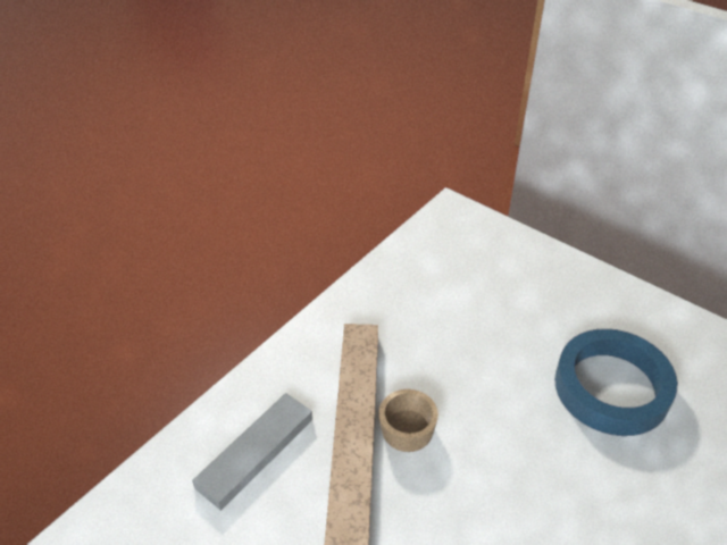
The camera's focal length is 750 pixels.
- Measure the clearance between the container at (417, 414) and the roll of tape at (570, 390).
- 4.6 inches
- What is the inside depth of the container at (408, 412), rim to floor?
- 0.9 inches
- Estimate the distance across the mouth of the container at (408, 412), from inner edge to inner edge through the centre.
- 1.6 inches
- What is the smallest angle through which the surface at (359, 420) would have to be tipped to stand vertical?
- 90°
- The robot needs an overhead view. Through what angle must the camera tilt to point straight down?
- 45°
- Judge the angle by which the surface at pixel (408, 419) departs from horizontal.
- 0°
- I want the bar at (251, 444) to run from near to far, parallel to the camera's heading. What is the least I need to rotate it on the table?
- 39°
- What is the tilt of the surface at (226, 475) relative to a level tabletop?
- 0°
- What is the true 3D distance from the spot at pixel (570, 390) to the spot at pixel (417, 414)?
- 5.3 inches
